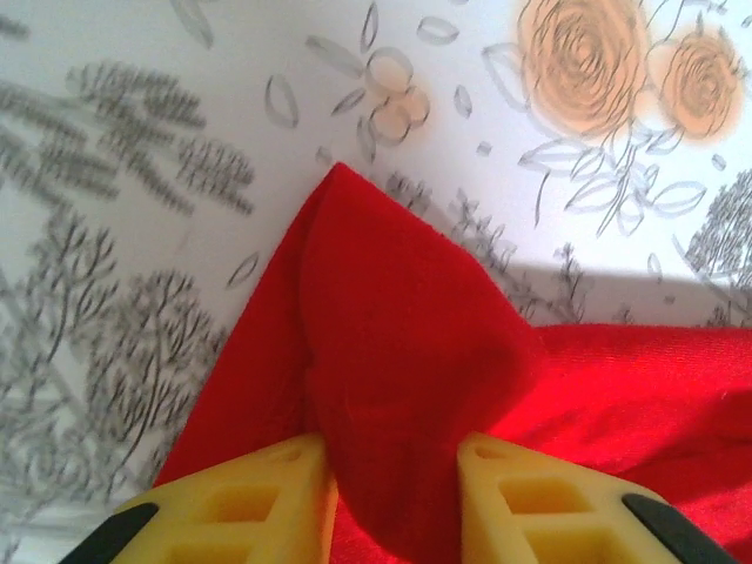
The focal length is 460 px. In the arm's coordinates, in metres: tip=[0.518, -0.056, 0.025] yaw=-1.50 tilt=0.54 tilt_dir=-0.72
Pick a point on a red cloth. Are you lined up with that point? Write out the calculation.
Red cloth: at (374, 340)
Spot straight below the gripper: (388, 450)
Error right in the image ≈ -0.004 m
Error up in the image ≈ 0.024 m
Image right, in the arm's axes = (cos(yaw), sin(yaw)) = (cos(-1.50), sin(-1.50)) = (0.071, -0.997)
Image up, in the arm's axes = (-sin(yaw), cos(yaw)) = (0.997, 0.071)
Move = error right · image right + error up · image up = -0.004 · (0.071, -0.997) + 0.024 · (0.997, 0.071) = (0.024, 0.006) m
Target = tip + move = (0.518, -0.056) + (0.024, 0.006) = (0.542, -0.050) m
Length of the move = √(0.024² + 0.006²) = 0.025 m
Lined up (within 0.02 m)? 0.025 ≥ 0.02, so no
